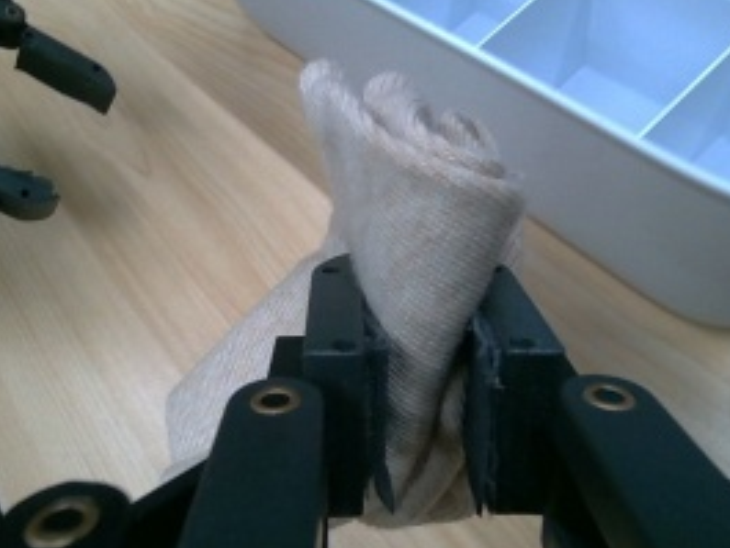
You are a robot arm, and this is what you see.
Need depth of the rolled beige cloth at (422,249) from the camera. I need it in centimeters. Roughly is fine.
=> 8cm
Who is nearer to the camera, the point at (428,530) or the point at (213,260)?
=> The point at (428,530)
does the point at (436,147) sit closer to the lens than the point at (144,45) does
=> Yes
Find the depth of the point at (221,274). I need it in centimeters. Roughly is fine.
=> 25cm
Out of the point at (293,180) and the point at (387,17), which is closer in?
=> The point at (387,17)
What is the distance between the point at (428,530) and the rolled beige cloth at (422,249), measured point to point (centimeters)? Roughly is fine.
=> 14cm
